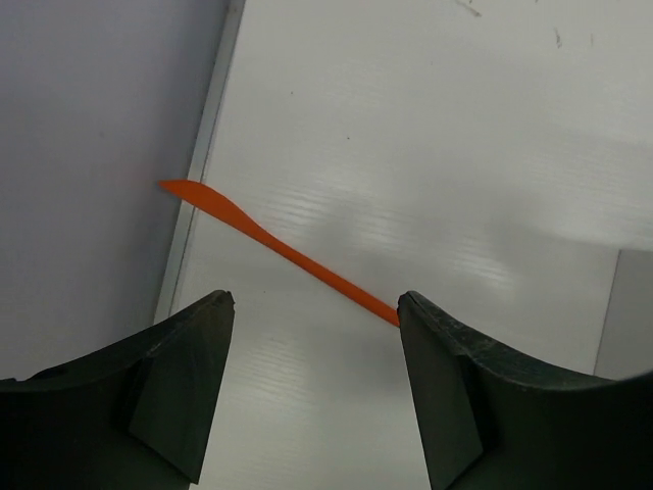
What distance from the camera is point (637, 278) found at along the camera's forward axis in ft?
0.707

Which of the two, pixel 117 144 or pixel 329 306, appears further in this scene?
pixel 329 306

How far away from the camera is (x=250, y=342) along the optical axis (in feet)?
0.791

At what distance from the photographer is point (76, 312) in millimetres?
197

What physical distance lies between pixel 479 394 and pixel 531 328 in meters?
0.196

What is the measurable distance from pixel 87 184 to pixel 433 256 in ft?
0.605

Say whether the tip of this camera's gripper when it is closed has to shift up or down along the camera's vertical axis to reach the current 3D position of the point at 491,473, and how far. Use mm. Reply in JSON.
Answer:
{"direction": "down", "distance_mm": 23}

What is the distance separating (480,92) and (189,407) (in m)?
0.222

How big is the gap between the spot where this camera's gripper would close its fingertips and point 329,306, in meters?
0.092

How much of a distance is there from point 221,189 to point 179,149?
0.121ft

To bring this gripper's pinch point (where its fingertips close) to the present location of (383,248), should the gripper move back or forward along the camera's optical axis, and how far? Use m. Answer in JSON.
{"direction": "forward", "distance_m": 0.088}

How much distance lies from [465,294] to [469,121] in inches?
4.00

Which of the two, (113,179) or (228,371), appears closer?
(113,179)

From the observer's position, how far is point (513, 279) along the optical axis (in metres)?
0.237

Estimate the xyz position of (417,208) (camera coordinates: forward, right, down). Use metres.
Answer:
(0.235, 0.052, -0.025)

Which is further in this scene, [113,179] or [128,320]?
[128,320]

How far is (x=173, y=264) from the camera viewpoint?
24.6cm

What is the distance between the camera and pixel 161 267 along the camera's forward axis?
0.819 feet

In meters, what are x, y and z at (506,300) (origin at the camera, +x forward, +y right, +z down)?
(0.238, 0.106, 0.030)

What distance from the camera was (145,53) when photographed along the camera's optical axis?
199mm

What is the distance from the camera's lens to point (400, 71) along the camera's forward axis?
0.231 meters

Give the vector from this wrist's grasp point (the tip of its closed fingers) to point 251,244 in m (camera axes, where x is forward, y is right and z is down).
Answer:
(0.088, -0.040, -0.020)

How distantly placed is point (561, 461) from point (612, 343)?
0.219 m

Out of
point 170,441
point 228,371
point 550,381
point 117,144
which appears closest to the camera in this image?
point 550,381

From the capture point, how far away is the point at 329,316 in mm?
240

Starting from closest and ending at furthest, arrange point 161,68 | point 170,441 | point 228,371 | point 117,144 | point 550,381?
point 550,381, point 170,441, point 117,144, point 161,68, point 228,371

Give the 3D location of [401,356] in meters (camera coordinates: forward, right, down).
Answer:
(0.241, 0.043, 0.064)
